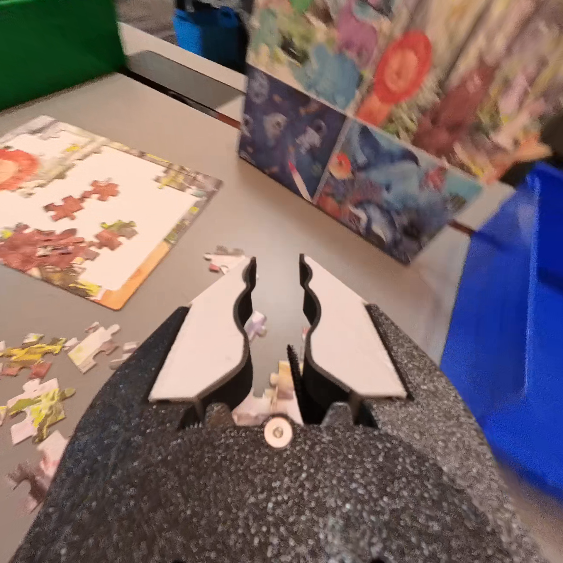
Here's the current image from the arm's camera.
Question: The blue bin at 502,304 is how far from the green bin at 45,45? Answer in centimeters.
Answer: 66.6

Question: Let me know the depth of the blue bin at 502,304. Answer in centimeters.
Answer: 19.2

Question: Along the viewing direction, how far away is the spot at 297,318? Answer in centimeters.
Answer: 24.6

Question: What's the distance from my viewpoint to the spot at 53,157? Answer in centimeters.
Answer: 31.7

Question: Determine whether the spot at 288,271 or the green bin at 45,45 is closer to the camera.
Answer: spot at 288,271

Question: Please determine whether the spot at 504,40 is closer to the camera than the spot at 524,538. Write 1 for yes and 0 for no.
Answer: 0

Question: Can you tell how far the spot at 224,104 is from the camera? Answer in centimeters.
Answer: 43.7

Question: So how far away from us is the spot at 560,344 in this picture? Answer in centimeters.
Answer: 26.4

